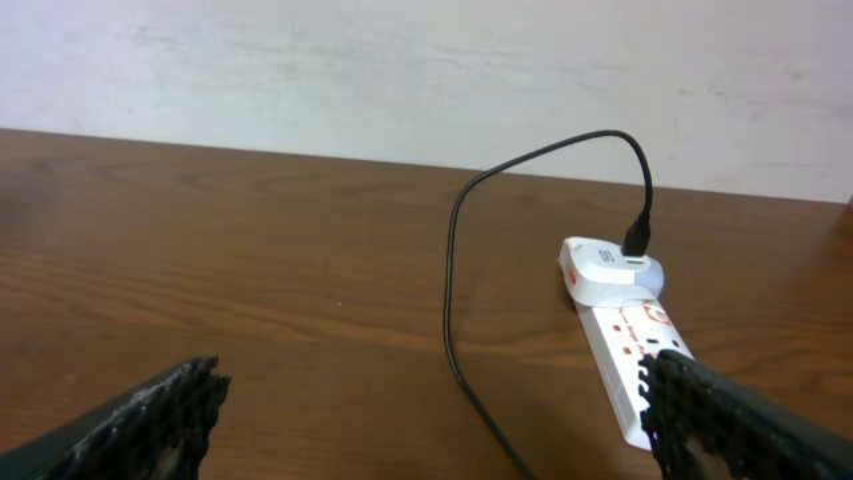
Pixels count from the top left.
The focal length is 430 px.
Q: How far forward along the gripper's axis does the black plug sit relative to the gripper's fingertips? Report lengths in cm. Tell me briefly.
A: 23.7 centimetres along the approach axis.
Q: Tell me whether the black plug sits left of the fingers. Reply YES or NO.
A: NO
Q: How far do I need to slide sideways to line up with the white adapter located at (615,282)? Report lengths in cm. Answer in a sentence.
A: It comes to 14.2 centimetres right.
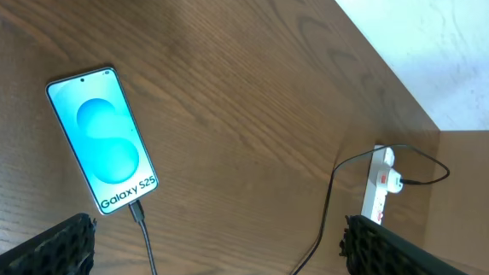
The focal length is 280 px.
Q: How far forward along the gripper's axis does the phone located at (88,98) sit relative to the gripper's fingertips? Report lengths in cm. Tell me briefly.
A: 19.6 centimetres along the approach axis.
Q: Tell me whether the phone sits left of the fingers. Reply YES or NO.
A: YES
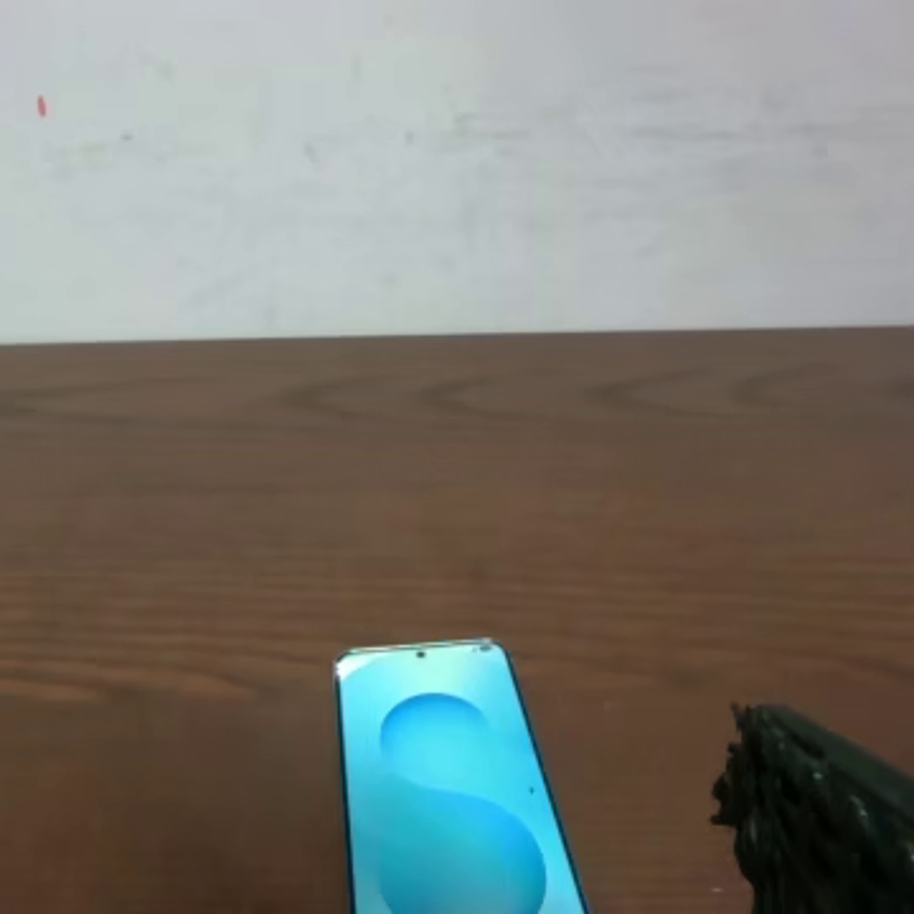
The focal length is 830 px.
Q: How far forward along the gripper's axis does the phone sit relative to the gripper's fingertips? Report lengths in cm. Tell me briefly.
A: 10.9 centimetres along the approach axis.
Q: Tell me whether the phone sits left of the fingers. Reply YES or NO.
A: NO
